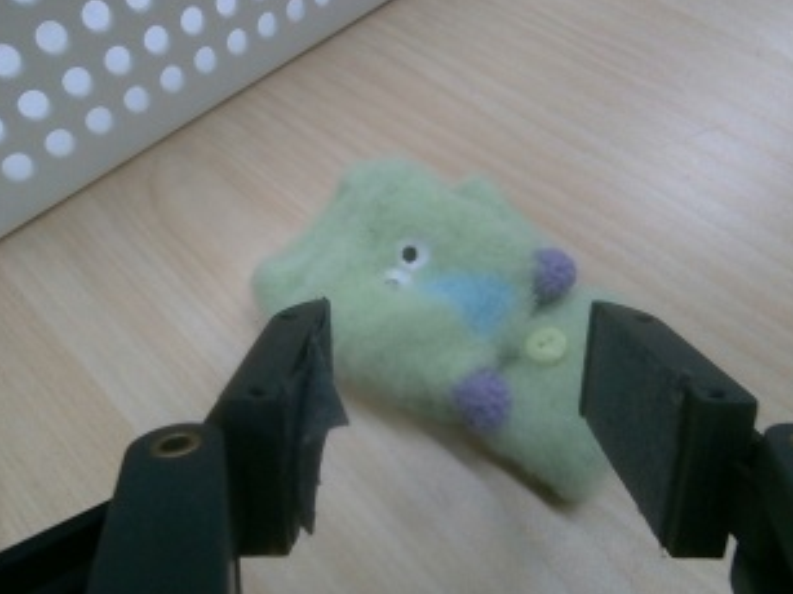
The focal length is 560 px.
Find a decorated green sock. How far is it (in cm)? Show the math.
Pixel: (455, 318)
Endpoints: (400, 406), (543, 243)
Span in pixels = √((543 − 400)² + (406 − 243)²) = 217 px
Physical span ≈ 6.3 cm
Distance from the camera = focal length × physical span ÷ span in pixels = 560 × 6.3 ÷ 217 = 16.3 cm
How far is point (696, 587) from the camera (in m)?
0.14
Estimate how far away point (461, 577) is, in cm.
13.9
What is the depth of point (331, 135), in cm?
22.0
